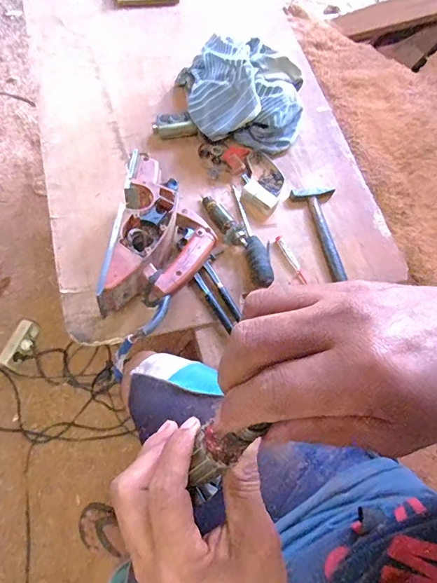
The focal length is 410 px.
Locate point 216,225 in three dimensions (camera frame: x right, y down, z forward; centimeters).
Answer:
(-0.3, -12.5, 76.8)

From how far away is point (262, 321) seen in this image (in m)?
0.191

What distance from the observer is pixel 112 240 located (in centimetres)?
59.3

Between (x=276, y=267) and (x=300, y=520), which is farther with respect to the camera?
(x=276, y=267)

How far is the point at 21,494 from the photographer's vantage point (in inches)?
45.00

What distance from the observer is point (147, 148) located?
2.735 ft

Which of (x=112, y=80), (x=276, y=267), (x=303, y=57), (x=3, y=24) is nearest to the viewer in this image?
(x=276, y=267)

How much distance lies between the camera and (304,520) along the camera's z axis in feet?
1.474

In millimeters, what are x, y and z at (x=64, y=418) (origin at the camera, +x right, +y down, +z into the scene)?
(-469, 386, 1235)

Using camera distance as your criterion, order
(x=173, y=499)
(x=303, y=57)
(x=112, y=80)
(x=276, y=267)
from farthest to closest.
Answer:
1. (x=303, y=57)
2. (x=112, y=80)
3. (x=276, y=267)
4. (x=173, y=499)

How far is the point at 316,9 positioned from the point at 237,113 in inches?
69.64

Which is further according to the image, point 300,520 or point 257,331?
point 300,520

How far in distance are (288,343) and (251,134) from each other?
2.355 feet

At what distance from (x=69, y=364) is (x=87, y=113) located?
2.619ft

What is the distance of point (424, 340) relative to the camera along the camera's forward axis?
0.171 m

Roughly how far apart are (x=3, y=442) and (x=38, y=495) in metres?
0.186

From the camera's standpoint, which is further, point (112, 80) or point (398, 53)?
point (398, 53)

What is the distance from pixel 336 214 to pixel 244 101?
27.7cm

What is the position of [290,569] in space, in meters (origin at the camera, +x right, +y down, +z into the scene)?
(0.072, 0.275, 0.403)

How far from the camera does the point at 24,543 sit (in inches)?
43.44

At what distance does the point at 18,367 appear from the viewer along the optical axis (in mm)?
1290

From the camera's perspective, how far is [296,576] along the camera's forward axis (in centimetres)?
39.3

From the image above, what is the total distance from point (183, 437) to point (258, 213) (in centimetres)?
58.8
